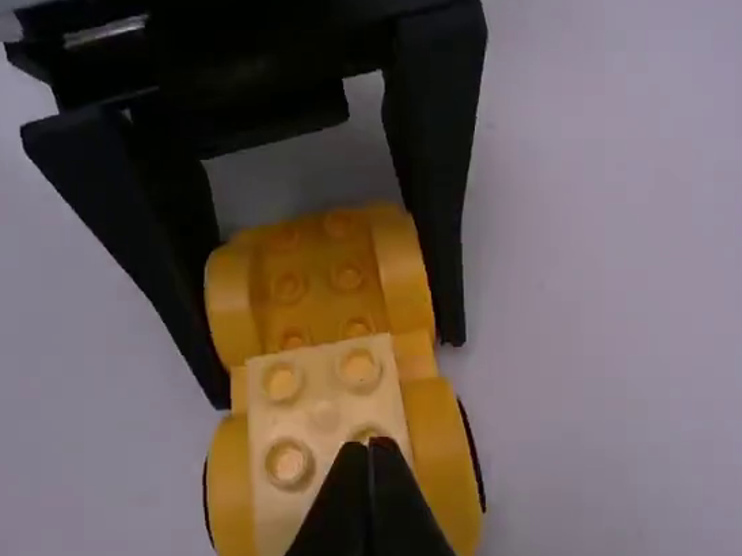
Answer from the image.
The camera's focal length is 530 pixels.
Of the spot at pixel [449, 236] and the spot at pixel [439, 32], the spot at pixel [439, 32] is higher.
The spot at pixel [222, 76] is 7 cm above the table.
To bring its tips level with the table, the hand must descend 4 cm.
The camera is 14 cm above the table.
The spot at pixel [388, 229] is 3 cm above the table.
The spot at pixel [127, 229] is 5 cm above the table.
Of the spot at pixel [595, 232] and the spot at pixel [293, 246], the spot at pixel [595, 232] is lower.
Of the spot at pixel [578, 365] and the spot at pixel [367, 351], the spot at pixel [578, 365] is lower.
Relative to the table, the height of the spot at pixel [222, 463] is 3 cm.
